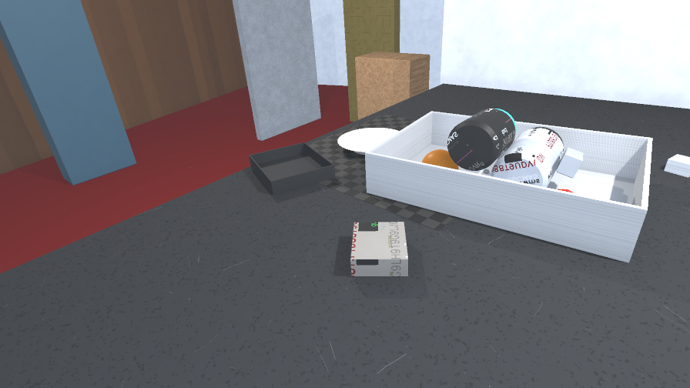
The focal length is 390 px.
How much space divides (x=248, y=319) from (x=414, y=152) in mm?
490

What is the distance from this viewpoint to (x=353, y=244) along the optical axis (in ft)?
1.627

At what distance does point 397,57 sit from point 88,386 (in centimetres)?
184.1

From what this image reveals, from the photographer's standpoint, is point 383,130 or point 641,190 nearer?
point 641,190

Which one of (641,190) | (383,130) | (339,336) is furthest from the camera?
(383,130)

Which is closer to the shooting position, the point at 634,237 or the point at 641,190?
the point at 634,237

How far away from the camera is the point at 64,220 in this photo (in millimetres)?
2075

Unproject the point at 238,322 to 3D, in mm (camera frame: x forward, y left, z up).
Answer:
(428, 118, -142)

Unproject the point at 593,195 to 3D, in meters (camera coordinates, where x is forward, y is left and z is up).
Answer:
(0.613, -0.394, -0.002)

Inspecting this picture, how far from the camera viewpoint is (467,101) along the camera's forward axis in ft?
3.752

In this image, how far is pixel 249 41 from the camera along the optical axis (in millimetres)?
2677

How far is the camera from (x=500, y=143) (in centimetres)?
55.7

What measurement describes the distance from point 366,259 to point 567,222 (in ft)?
0.866

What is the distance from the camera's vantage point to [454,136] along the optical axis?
581 mm

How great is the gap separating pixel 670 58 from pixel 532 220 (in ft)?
2.561

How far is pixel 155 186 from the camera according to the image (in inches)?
93.71

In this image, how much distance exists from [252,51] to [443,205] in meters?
2.491

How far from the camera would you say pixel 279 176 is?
750 mm

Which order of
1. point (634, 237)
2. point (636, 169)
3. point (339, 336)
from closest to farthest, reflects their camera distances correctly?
point (339, 336)
point (634, 237)
point (636, 169)

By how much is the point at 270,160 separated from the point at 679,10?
1007mm

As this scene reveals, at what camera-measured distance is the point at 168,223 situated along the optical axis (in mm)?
627

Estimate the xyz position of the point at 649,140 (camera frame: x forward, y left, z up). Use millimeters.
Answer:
(610, -481, 84)

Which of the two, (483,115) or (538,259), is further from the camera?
(483,115)
